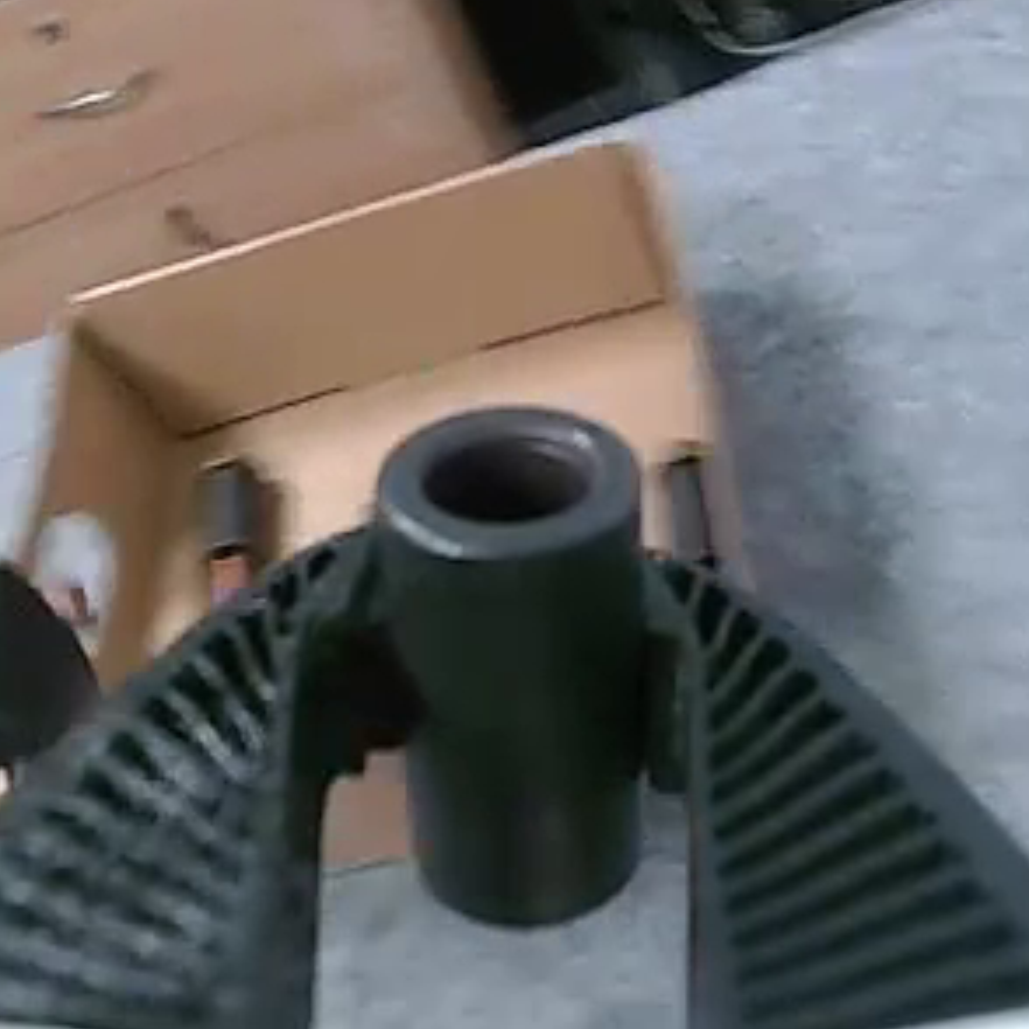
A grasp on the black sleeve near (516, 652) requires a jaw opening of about 2 cm.
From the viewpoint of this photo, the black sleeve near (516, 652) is 11 cm away.
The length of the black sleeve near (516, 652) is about 4 cm.
